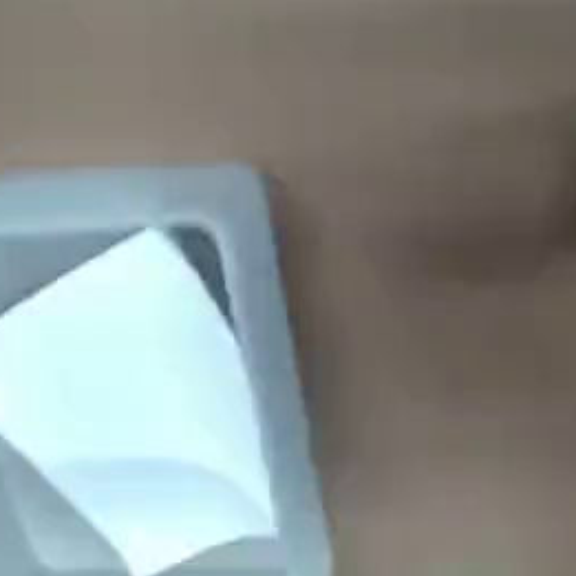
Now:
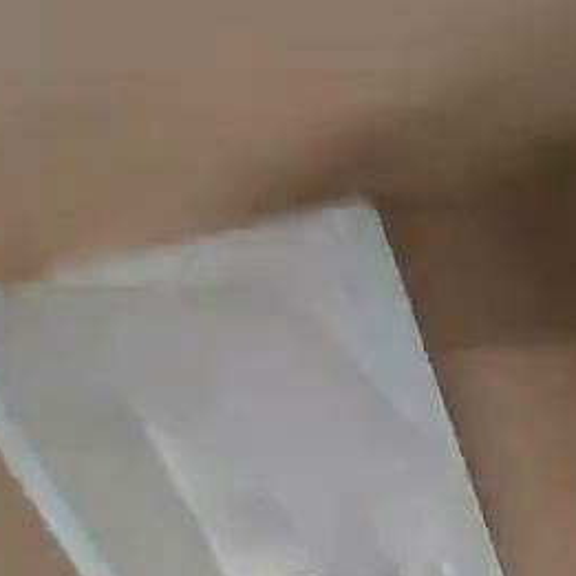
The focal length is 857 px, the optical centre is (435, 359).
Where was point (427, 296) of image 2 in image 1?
[298, 273]
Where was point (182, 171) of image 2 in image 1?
[46, 104]
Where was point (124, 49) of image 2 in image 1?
out of view
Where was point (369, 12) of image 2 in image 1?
out of view
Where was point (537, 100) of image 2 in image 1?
[440, 94]
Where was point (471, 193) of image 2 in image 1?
[360, 175]
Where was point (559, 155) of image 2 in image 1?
[453, 151]
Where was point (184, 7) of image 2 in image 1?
out of view
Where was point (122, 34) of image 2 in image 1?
out of view
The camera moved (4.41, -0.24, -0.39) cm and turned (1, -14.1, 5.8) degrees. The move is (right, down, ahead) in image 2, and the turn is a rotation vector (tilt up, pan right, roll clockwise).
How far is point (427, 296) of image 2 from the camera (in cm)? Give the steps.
Match in image 1: (298, 273)
Lens distortion: small
Corrected for the turn = (298, 273) rotated by (-1, 14.1, -5.8) degrees = (503, 292)
Disparity in x = 503 - 427 = 76 px
Pixels from centre = 503 - 435 = 68 px
Depth = (focal length * move right - pixels from centre * move ahead) / disparity = (857 * 4.41 - 68 * (-0.39)) / 76 = (3779.37 - (-26.52)) / 76 = 3805.89 / 76 = 50.1 cm
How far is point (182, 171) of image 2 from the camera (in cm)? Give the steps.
Match in image 1: (46, 104)
Lens distortion: small
Corrected for the turn = (46, 104) rotated by (-1, 14.1, -5.8) degrees = (259, 166)
Disparity in x = 259 - 182 = 77 px
Pixels from centre = 259 - 435 = -176 px
Depth = (focal length * move right - pixels from centre * move ahead) / disparity = (857 * 4.41 - (-176) * (-0.39)) / 77 = (3779.37 - 68.64) / 77 = 3710.73 / 77 = 48.2 cm
